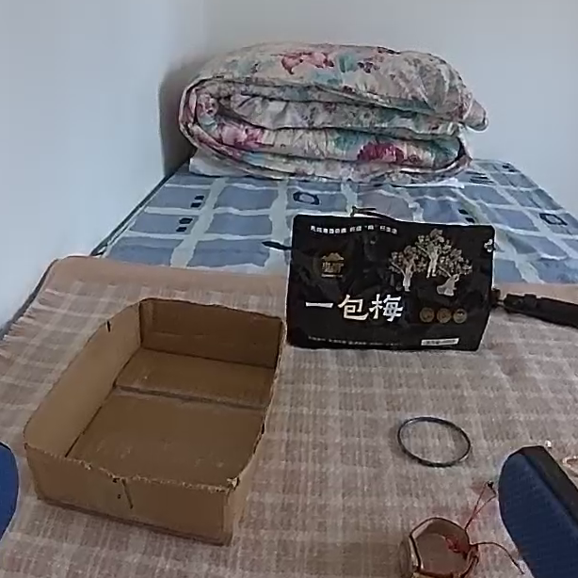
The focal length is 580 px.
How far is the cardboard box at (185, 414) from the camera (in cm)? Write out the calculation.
Real size: about 18.8 cm
Endpoints: (55, 382), (261, 434)
Size in the image = sqrt((261 - 55)^2 + (434 - 382)^2) = 212 px
Distance = focal length * real size / size in the image = 580 * 18.8 / 212 = 51.4 cm
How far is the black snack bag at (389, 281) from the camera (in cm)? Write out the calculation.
Real size: about 14.7 cm
Endpoints: (388, 347), (391, 218)
Size in the image = sqrt((391 - 388)^2 + (347 - 218)^2) = 129 px
Distance = focal length * real size / size in the image = 580 * 14.7 / 129 = 66.1 cm
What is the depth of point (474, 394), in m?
0.570
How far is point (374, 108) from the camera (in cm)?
132.2
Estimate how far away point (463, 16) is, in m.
1.621
